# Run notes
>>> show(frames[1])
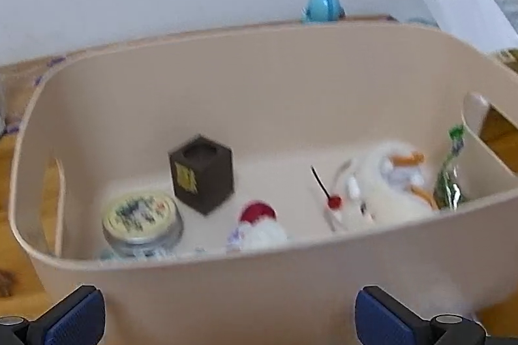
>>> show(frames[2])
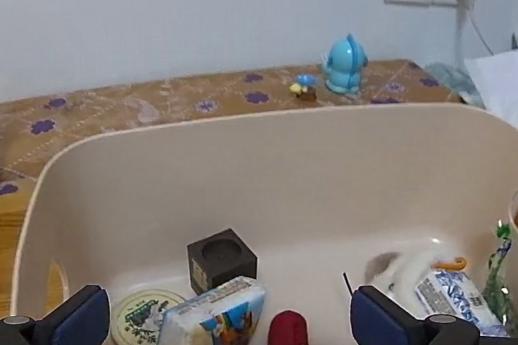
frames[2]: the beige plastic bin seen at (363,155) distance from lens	32cm
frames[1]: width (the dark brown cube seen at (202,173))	4cm
